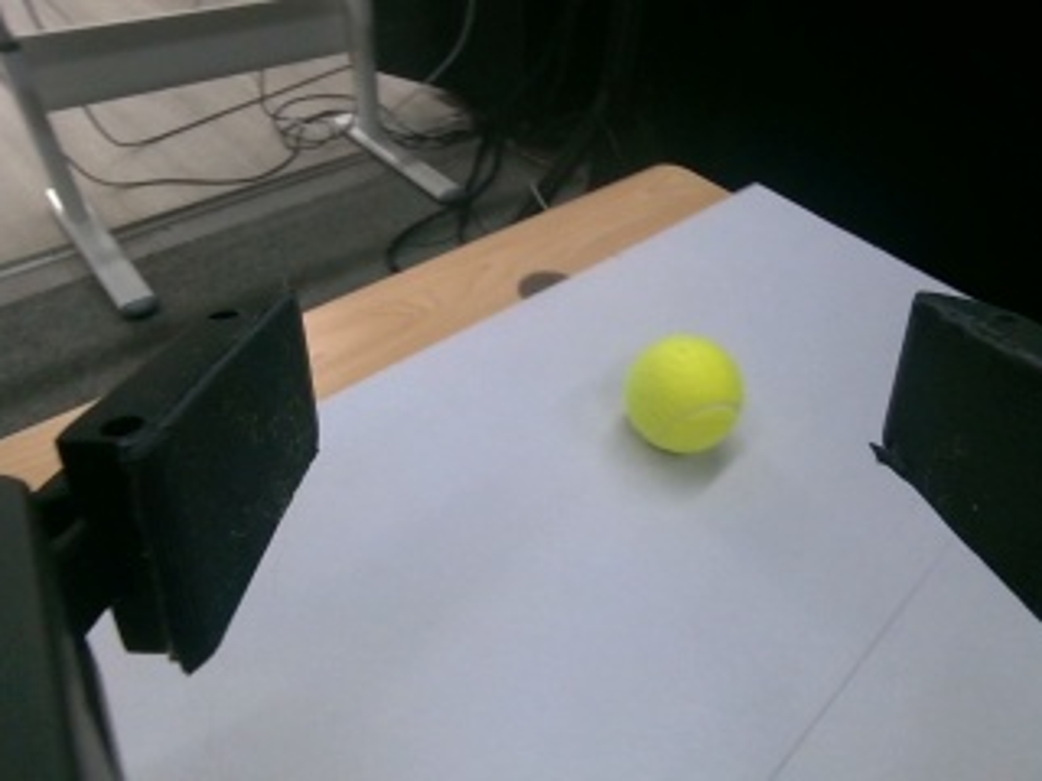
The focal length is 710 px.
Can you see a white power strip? No.
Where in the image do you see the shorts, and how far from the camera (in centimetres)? Not in frame.
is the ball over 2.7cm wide Yes.
